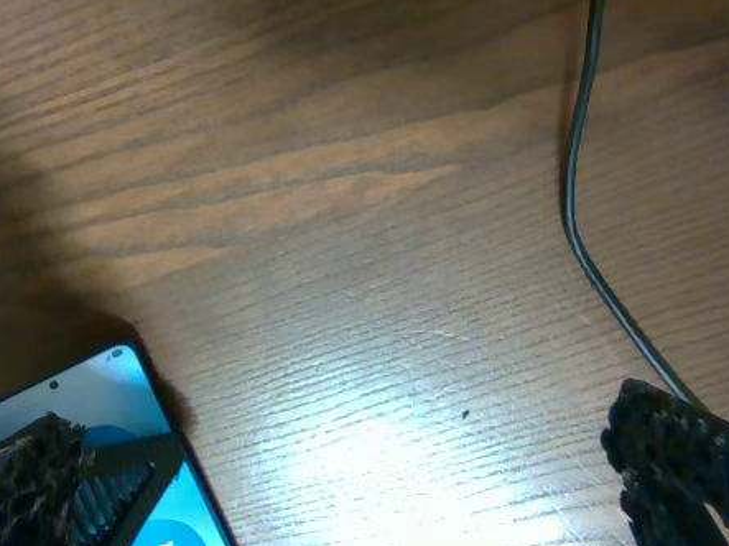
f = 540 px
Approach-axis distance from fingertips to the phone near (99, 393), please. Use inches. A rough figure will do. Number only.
4
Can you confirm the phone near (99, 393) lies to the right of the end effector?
no
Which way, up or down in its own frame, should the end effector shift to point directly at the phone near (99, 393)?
down
